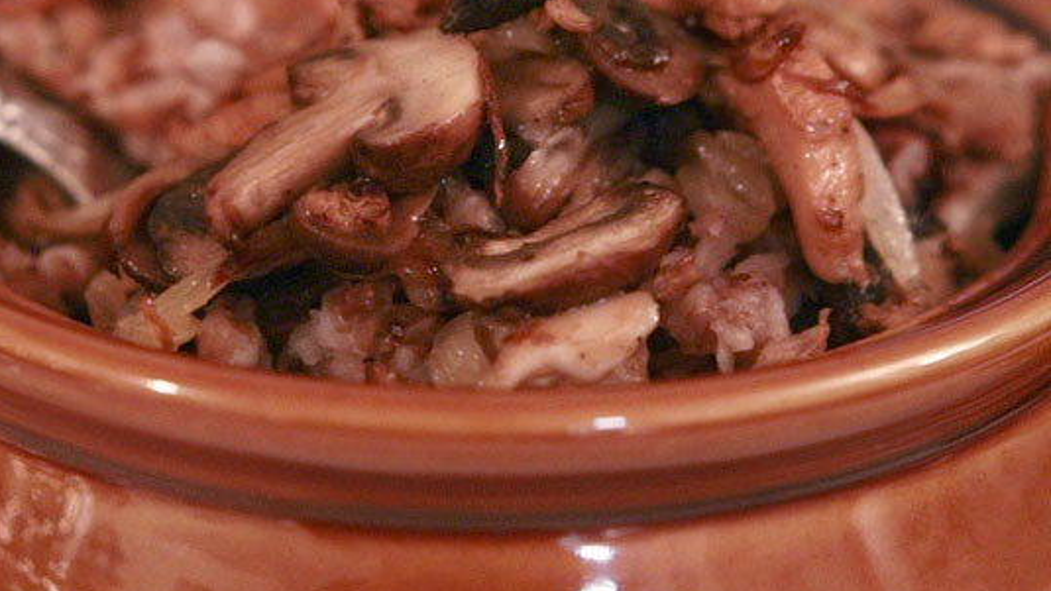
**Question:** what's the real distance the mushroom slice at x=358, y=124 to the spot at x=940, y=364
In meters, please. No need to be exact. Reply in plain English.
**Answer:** Around 0.05 m.

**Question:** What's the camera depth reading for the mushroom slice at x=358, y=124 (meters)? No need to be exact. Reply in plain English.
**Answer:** Around 0.21 m.

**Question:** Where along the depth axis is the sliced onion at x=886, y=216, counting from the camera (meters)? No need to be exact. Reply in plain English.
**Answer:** About 0.23 m from the camera.

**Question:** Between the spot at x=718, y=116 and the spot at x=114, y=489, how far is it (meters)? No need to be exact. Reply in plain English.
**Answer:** ~0.06 m

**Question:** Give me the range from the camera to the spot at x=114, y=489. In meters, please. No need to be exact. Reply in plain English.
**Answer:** Maybe 0.21 m.

